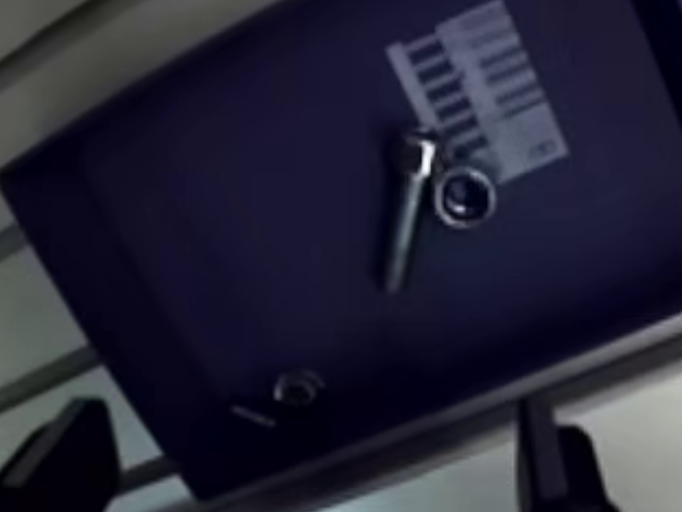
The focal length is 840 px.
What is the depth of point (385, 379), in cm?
27.0
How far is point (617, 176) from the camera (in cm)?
24.4
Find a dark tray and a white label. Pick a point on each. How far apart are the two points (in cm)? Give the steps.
Dark tray: at (202, 202), depth ≈ 24.6 cm
White label: at (462, 68), depth ≈ 23.1 cm
Offset in the image plane ≈ 8.7 cm
Depth offset = 24.6 - 23.1 = 1.5 cm
Straight-line distance = √(offset in the image plane² + depth offset²) = √(8.7² + 1.5²) = 8.8 cm
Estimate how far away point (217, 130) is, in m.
0.24
